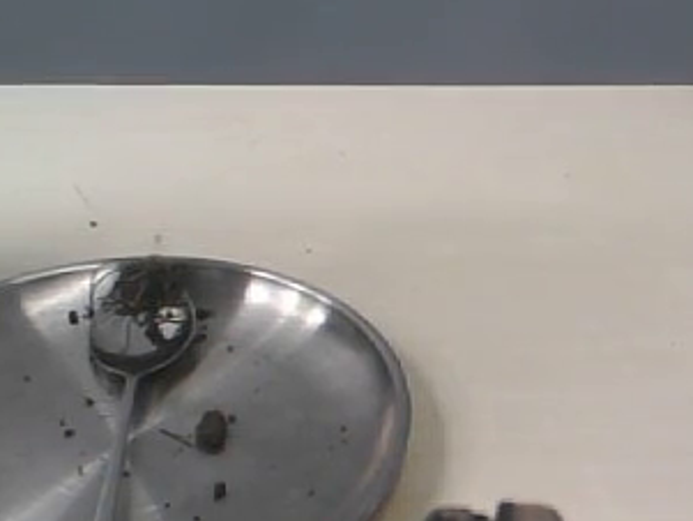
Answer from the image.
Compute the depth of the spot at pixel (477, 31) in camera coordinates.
35.1 inches
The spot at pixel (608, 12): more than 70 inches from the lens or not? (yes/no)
no
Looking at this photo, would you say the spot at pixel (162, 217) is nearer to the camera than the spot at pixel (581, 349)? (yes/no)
no
